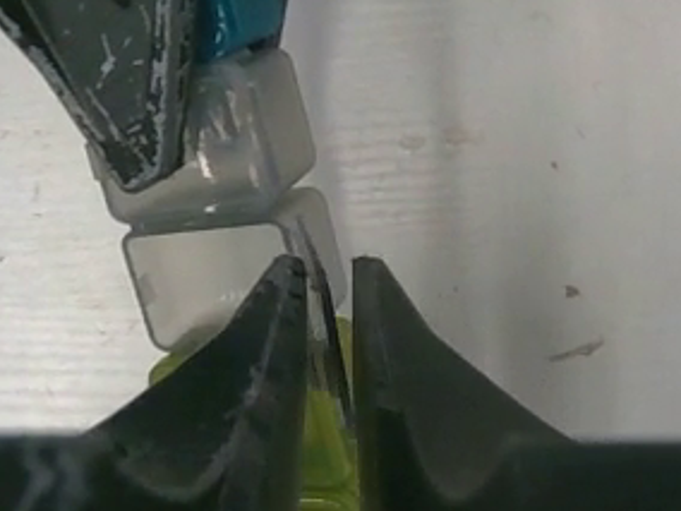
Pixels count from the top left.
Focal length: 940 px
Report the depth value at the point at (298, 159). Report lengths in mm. 177 mm
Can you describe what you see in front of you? Two dark gripper jaws reach in from the bottom, over a row of small box-like compartments, some cloudy and see-through and some yellow-green. Another dark, scuffed tool with a teal part reaches in from the top left. Everything is over a pale, marked surface with a few small specks on it.
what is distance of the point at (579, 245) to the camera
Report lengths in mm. 261 mm
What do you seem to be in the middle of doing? I seem to be handling a row of small compartments, with another scuffed tool also reaching in.
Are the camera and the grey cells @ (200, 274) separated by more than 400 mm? No
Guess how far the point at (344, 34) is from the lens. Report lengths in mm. 266 mm
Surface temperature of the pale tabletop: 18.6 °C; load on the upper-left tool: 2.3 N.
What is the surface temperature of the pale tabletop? 18.6 °C
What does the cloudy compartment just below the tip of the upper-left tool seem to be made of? It seems to be made of translucent plastic.
